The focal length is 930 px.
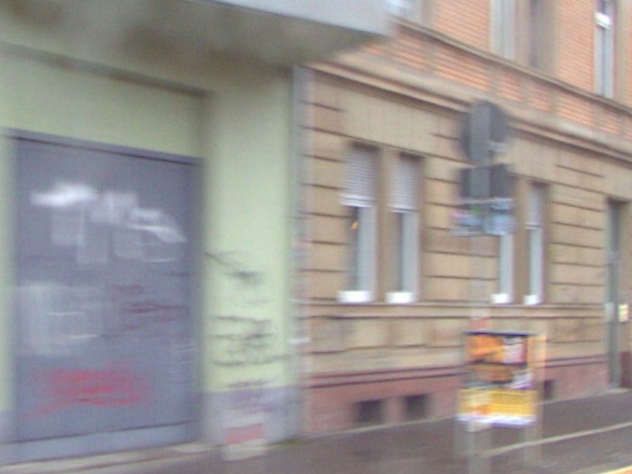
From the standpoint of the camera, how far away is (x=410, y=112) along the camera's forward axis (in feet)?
41.6

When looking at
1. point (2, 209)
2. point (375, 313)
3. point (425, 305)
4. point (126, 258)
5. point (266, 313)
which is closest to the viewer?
point (2, 209)

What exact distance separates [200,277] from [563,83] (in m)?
8.95

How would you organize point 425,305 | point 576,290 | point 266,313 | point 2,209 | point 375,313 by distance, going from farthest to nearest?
1. point 576,290
2. point 425,305
3. point 375,313
4. point 266,313
5. point 2,209

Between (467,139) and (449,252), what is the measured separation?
139 inches

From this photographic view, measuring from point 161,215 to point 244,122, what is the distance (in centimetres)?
144

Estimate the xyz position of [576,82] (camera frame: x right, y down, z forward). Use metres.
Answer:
(4.01, -2.35, 16.67)

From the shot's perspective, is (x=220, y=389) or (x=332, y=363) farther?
(x=332, y=363)

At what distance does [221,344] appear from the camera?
9.54 m

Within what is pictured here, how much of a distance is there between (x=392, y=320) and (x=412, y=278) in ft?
3.48

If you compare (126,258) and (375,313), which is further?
(375,313)

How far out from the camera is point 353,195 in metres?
12.0

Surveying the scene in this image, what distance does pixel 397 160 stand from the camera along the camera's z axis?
42.0 feet

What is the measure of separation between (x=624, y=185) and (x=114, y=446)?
12.6 metres

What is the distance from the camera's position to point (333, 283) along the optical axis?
440 inches

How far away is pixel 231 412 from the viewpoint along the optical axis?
9.57m

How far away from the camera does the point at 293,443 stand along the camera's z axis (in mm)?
9973

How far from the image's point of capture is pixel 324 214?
36.4 feet

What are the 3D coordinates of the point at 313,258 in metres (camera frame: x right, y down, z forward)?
(-0.05, 0.24, 10.85)

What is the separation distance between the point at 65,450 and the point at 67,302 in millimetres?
1288

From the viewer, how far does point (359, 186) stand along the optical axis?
12067mm

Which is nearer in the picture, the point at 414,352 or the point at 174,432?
the point at 174,432

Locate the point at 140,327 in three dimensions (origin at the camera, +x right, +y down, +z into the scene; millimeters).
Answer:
(-1675, 842, 8874)
